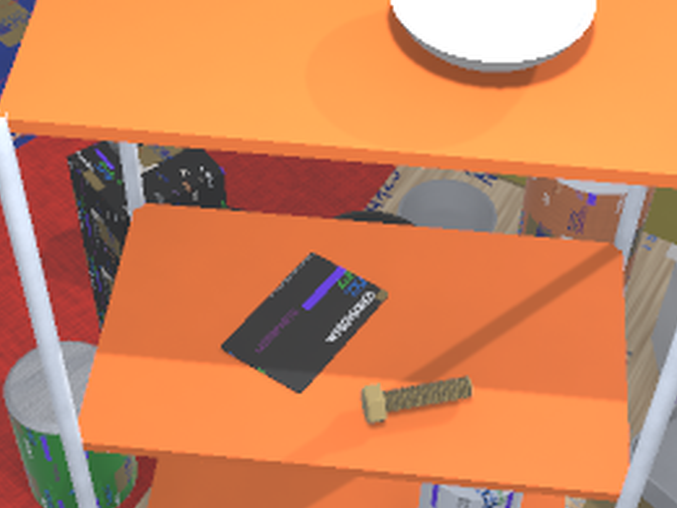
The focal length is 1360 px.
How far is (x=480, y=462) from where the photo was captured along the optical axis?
2.241 feet

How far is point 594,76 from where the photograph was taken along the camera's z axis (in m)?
0.55

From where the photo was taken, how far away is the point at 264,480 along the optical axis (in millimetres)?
928

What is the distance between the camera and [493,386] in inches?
28.18

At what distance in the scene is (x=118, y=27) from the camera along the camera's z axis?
565 mm

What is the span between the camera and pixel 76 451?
0.69 m

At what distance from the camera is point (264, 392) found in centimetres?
71.1

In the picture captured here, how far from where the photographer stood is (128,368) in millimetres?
719

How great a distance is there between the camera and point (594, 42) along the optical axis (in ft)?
1.85
